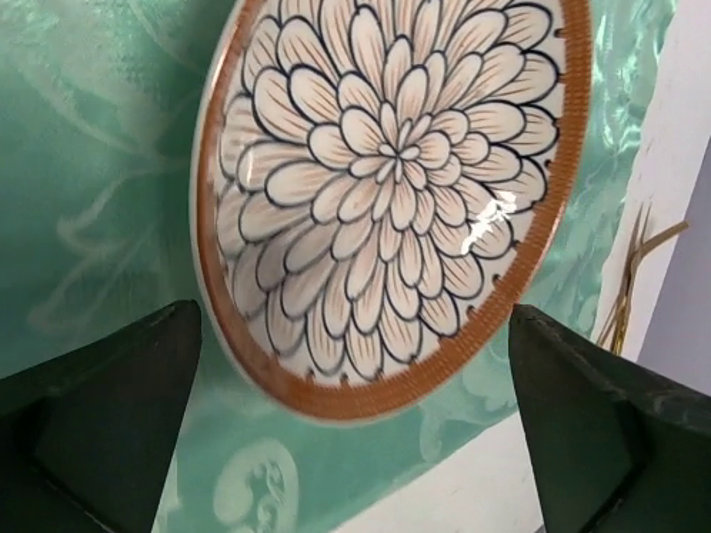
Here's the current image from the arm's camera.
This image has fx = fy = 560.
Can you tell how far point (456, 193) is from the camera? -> About 10.2 in from the camera.
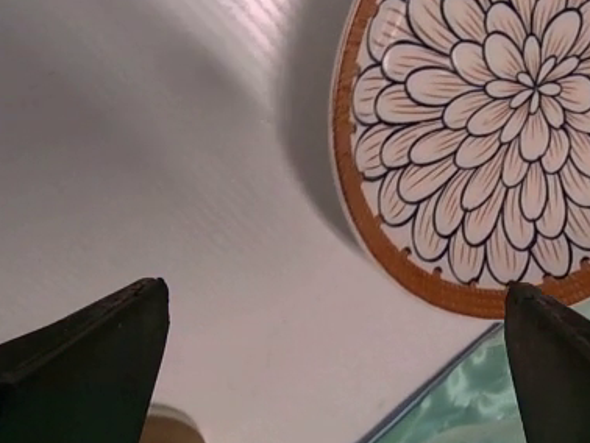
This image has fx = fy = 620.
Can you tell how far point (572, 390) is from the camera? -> About 3.8 in from the camera.
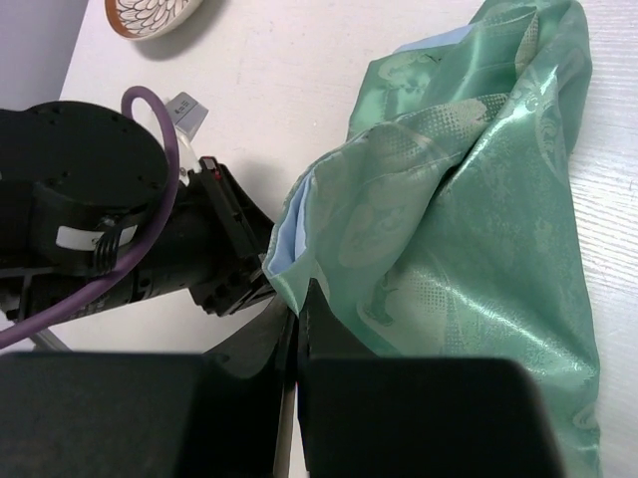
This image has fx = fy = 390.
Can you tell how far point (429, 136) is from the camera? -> About 8.0 in from the camera.
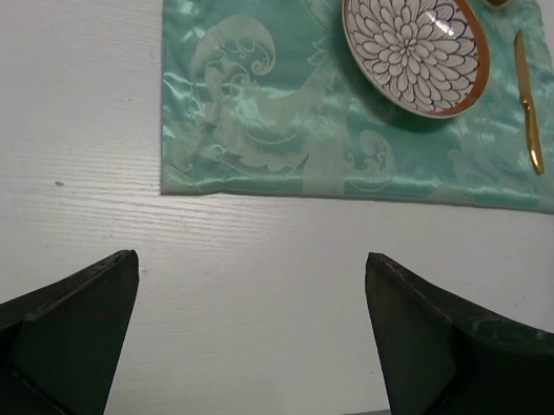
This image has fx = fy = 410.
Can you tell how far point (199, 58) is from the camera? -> About 16.3 in from the camera.
